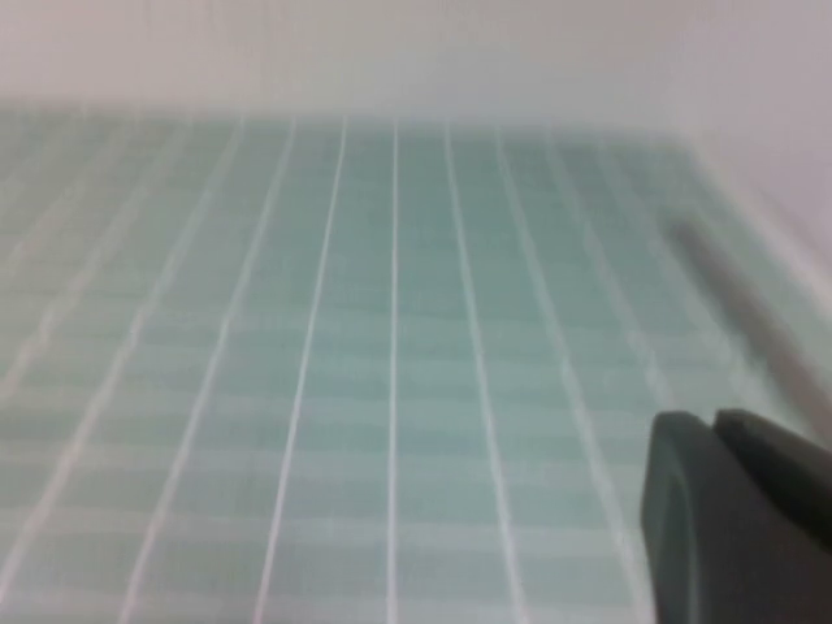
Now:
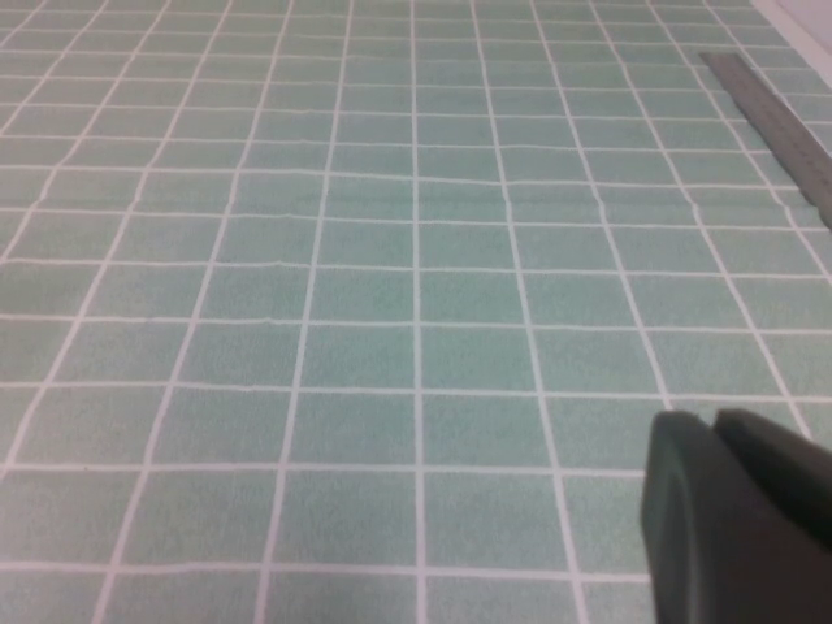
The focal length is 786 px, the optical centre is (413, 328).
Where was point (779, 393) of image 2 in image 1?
hidden
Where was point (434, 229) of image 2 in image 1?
[407, 379]
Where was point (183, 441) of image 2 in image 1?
[163, 592]
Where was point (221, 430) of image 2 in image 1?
[199, 582]
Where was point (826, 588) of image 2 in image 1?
on the gripper
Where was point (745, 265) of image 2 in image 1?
hidden
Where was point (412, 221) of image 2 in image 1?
[387, 371]
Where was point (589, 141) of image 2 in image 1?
[551, 297]
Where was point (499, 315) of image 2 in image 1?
[465, 468]
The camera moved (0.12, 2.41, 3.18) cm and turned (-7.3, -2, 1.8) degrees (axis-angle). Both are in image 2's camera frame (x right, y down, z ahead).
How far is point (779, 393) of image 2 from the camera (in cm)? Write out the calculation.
Match in image 1: hidden, so can't triangulate
Depth ~ 32.1 cm
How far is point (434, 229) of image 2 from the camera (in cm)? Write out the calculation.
Match in image 1: (407, 379)
Lens distortion: small
Corrected for the turn = (407, 379) rotated by (7.3, 2, -1.8) degrees = (435, 278)
Shift in y = 278 - 229 = 49 px
Pixels from centre = 278 - 328 = -50 px
Depth = (focal length * move down - pixels from centre * move ahead) / shift = (786 * 2.41 - (-50) * 3.18) / 49 = (1894.26 - (-159)) / 49 = 2053.26 / 49 = 41.9 cm
